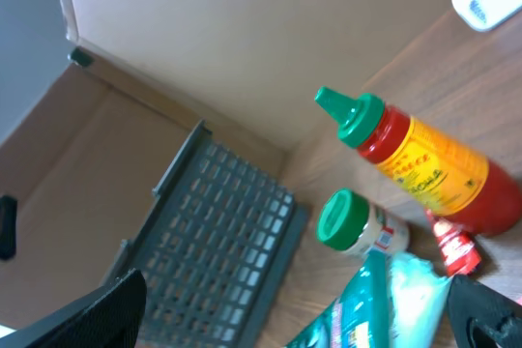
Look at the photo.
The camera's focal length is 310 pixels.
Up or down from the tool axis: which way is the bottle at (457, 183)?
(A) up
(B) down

B

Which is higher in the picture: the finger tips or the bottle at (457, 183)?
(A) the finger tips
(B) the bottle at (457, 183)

B

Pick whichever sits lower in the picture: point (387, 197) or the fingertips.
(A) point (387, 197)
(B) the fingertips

B

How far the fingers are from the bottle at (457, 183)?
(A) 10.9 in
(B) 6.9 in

B

